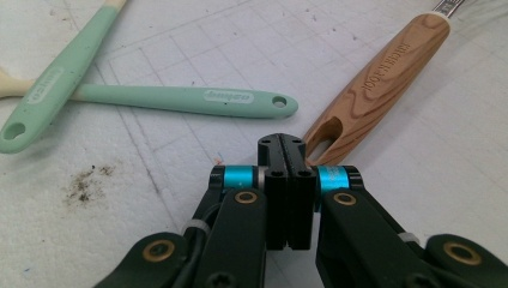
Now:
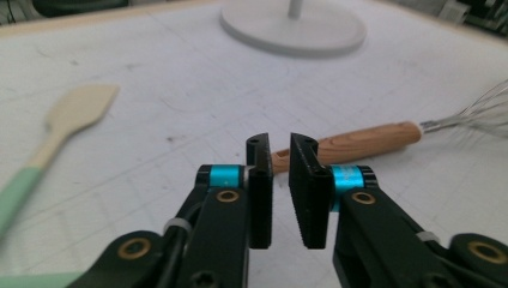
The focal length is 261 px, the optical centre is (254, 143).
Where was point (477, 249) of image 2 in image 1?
on the gripper
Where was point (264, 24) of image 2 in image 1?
out of view
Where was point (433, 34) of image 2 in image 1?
out of view
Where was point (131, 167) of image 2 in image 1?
[200, 16]
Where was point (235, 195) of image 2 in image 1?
on the gripper
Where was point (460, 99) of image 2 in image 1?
out of view
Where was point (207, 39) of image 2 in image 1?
out of view
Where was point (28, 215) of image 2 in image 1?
[113, 49]
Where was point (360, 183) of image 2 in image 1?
on the gripper
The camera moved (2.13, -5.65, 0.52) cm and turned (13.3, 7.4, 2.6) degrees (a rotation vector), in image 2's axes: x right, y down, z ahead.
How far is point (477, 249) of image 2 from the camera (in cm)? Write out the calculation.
Match in image 1: it moves with the camera, so can't triangulate
Depth by eye ≈ 5.4 cm
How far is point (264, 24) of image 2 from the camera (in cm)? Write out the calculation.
Match in image 1: out of view, so can't triangulate
Depth by eye ≈ 33.9 cm
